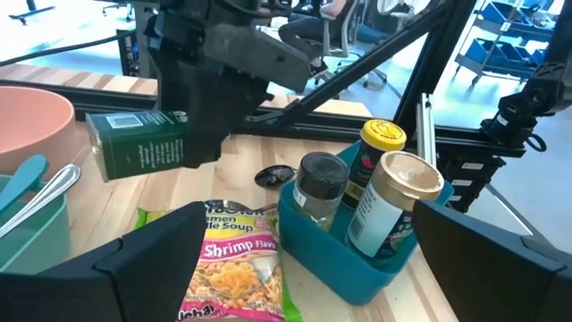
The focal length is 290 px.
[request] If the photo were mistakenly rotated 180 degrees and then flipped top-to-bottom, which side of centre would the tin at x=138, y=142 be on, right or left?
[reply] Right
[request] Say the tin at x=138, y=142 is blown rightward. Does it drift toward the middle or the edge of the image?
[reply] The middle
